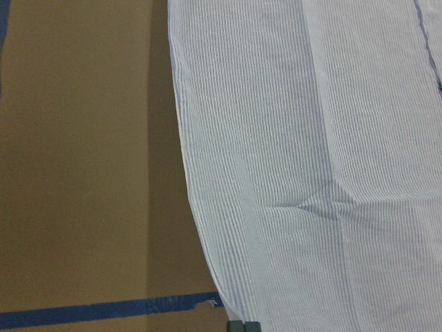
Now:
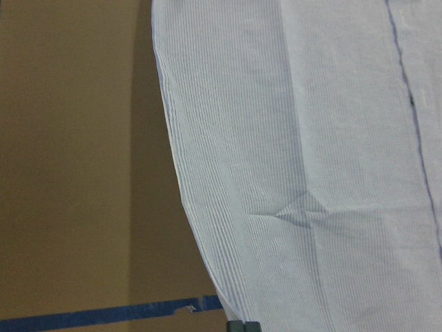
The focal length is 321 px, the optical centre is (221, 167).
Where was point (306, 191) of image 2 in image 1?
[332, 181]
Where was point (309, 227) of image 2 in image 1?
[335, 219]
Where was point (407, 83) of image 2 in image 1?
[434, 68]
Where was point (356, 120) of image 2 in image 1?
[381, 106]
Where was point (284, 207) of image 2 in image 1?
[308, 197]
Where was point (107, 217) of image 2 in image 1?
[123, 206]
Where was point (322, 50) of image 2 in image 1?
[345, 34]
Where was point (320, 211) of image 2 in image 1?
[347, 201]
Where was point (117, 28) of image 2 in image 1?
[132, 12]
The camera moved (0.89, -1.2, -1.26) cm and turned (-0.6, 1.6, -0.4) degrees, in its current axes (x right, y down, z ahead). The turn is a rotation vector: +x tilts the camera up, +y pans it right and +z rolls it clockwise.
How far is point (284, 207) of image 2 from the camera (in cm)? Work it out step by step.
In image 1: (308, 197)
Lens distortion: small
Corrected for the turn = (308, 197) rotated by (0.6, -1.6, 0.4) degrees = (298, 194)
Parallax in x = 298 - 284 = 14 px
Pixels from centre = 298 - 221 = 77 px
Depth = (focal length × move right - pixels from centre × move ahead) / parallax = (321 × 0.89 - 77 × (-1.26)) / 14 = (285.69 - (-97.02)) / 14 = 382.71 / 14 = 27.3 cm
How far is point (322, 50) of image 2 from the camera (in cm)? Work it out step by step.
In image 1: (345, 34)
Lens distortion: small
Corrected for the turn = (345, 34) rotated by (0.6, -1.6, 0.4) degrees = (336, 32)
Parallax in y = 32 - 50 = -18 px
Pixels from centre = 32 - 167 = -135 px
Depth = (focal length × move down - pixels from centre × move ahead) / parallax = (321 × (-1.2) - (-135) × (-1.26)) / (-18) = (-385.2 - 170.1) / (-18) = -555.3 / (-18) = 30.8 cm
